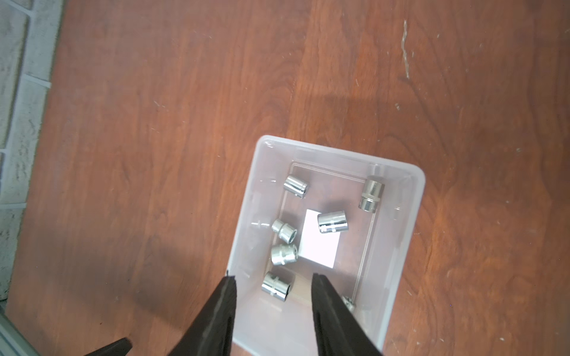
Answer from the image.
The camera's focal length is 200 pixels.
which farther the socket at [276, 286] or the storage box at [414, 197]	socket
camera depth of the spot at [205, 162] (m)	0.268
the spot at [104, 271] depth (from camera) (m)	0.326
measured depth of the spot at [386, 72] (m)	0.192
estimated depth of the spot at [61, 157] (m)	0.398
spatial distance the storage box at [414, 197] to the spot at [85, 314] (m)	0.500
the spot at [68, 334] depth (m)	0.347
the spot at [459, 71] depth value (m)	0.173
